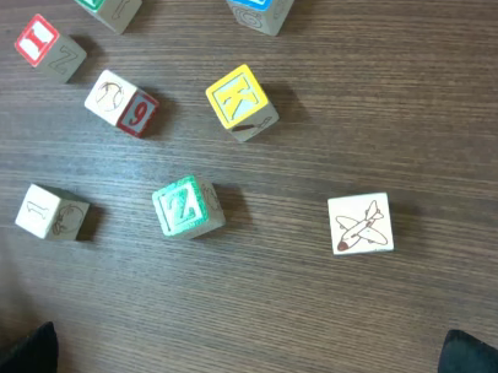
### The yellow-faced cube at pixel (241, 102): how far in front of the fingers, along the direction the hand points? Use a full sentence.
In the gripper's forward direction, the gap from the tips to the yellow-faced cube at pixel (241, 102) measures 0.161 m.

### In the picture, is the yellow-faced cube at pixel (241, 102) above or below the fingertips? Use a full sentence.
The yellow-faced cube at pixel (241, 102) appears above the fingertips in the picture.

